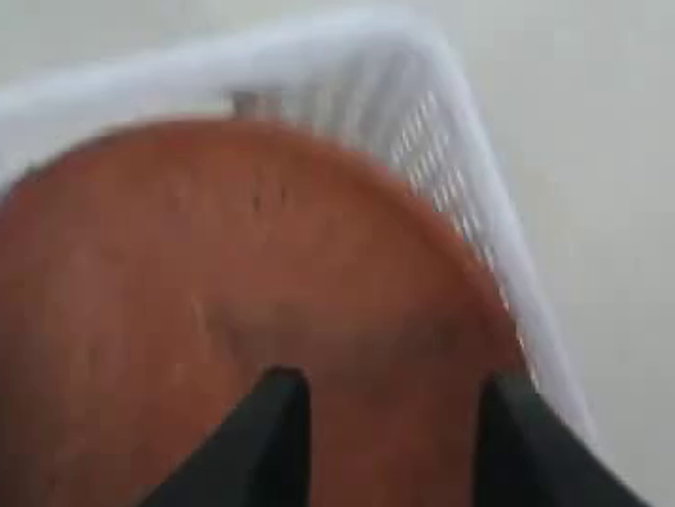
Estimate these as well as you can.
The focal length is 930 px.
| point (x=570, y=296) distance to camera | 28.1 cm |
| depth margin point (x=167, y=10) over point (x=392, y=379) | 6.1 cm |
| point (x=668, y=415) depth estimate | 28.0 cm |
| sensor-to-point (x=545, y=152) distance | 28.6 cm |
